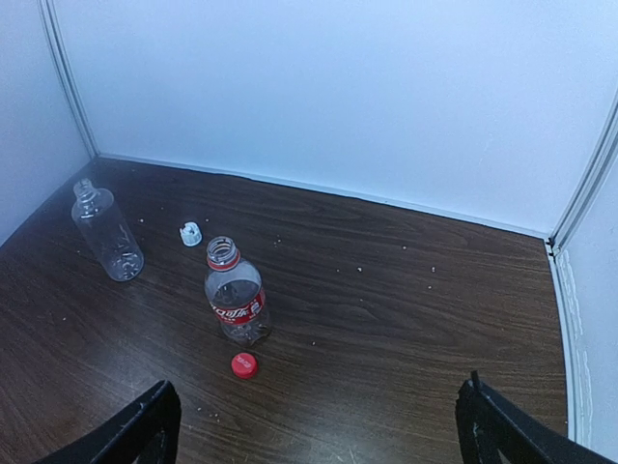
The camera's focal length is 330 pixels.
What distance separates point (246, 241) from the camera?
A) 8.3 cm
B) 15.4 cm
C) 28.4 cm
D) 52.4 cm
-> D) 52.4 cm
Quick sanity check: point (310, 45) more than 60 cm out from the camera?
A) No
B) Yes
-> A) No
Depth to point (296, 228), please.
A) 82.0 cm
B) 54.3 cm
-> B) 54.3 cm
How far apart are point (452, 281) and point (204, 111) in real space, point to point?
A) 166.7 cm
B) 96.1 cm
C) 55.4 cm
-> C) 55.4 cm
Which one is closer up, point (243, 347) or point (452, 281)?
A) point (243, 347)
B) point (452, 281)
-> A) point (243, 347)
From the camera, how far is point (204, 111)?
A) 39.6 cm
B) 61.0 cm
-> B) 61.0 cm
